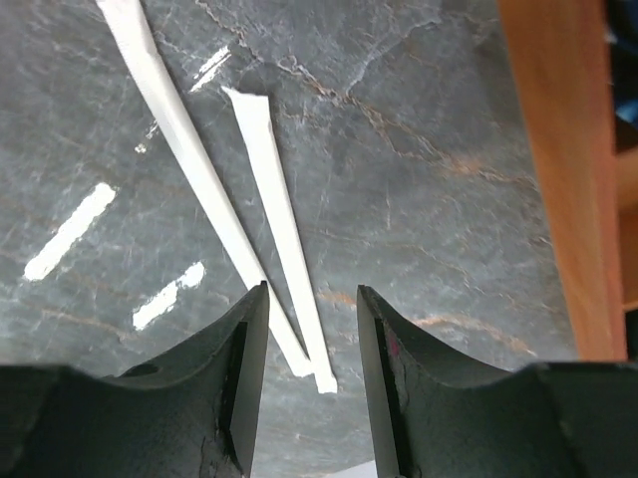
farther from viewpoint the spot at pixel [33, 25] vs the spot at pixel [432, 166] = the spot at pixel [432, 166]
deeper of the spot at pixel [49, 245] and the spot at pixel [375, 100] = the spot at pixel [49, 245]
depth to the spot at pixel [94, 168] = 6.3 in
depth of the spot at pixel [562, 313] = 9.7 in
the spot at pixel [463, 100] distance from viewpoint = 5.8 in
